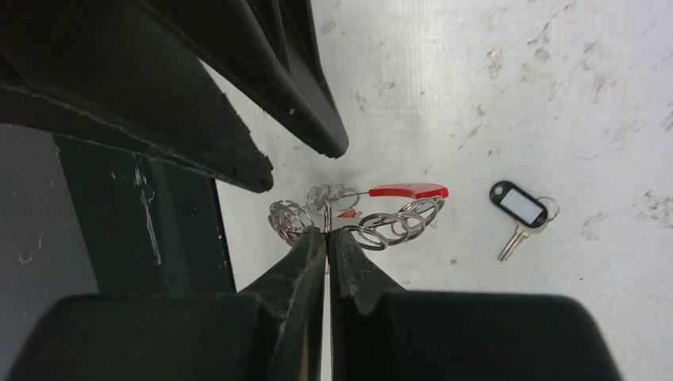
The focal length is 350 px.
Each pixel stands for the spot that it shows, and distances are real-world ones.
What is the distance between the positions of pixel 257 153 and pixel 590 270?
29.3cm

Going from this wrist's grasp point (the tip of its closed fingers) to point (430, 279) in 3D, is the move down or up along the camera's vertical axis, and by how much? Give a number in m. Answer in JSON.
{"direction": "down", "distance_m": 0.059}

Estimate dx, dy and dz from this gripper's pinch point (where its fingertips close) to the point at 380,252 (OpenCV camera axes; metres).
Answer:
(0.043, 0.035, 0.144)

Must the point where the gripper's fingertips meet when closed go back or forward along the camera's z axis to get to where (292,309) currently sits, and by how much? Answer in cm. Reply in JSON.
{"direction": "back", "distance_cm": 8.6}

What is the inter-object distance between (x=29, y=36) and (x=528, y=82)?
0.275 meters

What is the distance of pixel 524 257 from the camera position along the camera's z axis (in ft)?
0.924

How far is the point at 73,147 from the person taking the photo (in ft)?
0.968

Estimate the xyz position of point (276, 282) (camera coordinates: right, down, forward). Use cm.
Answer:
(-1.4, 2.2, 8.2)

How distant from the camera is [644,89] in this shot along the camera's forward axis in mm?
241

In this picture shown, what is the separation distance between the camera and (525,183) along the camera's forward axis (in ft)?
0.874

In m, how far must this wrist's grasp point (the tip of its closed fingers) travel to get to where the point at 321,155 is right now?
0.136

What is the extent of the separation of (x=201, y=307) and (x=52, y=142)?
0.354 meters

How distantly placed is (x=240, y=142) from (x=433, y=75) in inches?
7.23

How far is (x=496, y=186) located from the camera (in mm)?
267

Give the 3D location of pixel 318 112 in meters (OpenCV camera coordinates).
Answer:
(-0.005, -0.023, 0.102)

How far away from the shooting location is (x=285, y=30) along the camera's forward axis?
0.103m

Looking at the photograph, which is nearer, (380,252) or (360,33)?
(360,33)

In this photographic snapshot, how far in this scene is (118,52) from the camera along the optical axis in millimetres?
77

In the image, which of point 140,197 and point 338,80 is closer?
point 338,80

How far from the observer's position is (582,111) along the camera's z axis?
0.249 m

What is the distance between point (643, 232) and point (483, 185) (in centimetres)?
13.1

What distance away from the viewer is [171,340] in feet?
0.102

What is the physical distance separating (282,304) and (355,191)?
0.219 metres

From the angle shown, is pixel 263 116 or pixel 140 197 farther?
pixel 140 197

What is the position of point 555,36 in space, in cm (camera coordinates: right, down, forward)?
(15.5, -10.7, 23.8)
